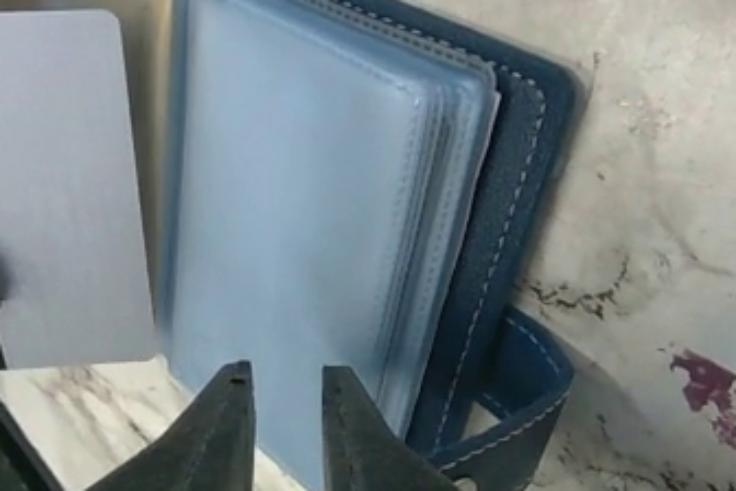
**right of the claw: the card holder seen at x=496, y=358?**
yes

